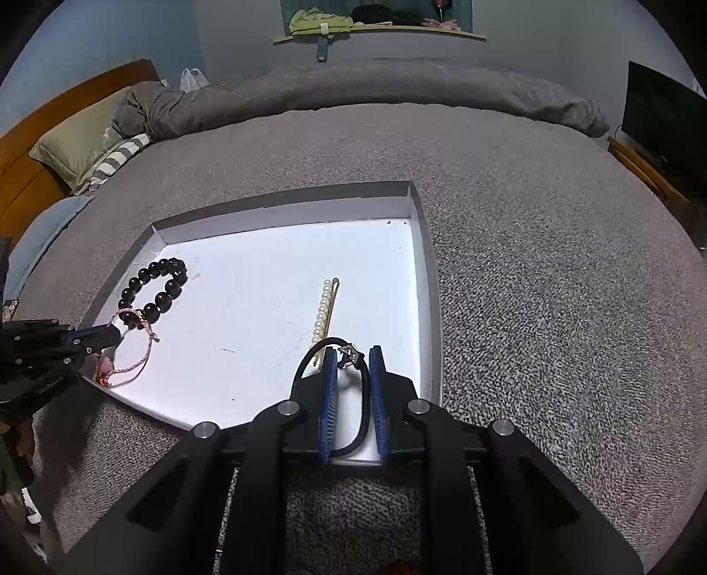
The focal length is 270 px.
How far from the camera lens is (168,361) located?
0.159 meters

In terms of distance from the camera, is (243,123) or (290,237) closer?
(290,237)

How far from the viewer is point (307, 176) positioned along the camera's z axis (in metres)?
0.316

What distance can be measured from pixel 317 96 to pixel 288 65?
5.294 feet

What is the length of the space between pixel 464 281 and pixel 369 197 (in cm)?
10.0

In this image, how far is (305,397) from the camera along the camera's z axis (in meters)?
0.084

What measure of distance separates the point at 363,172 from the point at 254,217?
14.5 centimetres

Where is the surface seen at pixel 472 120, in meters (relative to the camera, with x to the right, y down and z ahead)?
(0.251, -0.348, 0.440)

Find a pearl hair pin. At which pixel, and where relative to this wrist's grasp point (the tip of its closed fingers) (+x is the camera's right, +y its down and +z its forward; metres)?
[325, 310], offset (-0.017, -0.024, 0.045)

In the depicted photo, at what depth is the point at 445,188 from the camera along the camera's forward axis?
0.869ft

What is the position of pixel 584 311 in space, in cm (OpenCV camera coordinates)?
(16.6, 1.5, 13.9)

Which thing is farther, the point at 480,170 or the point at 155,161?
the point at 155,161

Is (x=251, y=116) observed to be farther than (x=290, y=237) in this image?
Yes

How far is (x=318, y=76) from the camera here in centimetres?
56.2

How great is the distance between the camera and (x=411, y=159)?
321 mm

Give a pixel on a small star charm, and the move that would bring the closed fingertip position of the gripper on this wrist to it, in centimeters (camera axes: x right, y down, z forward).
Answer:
(349, 357), offset (-0.2, -0.4, 0.3)

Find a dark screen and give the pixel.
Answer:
[663,115]

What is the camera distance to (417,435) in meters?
0.068

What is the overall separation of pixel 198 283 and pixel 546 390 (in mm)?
266

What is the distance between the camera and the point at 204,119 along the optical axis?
2.096 ft
